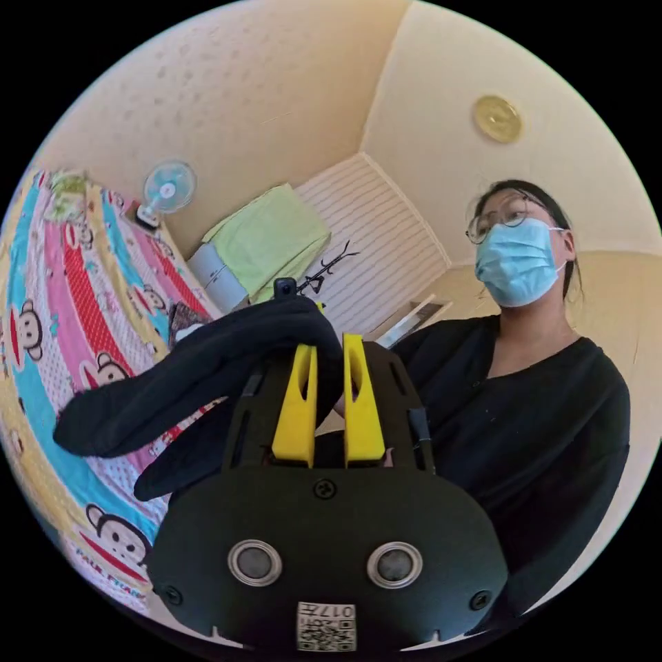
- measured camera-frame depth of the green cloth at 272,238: 1.6m
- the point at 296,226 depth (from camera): 1.6m
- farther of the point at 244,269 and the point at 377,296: the point at 377,296
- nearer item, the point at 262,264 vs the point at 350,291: the point at 262,264
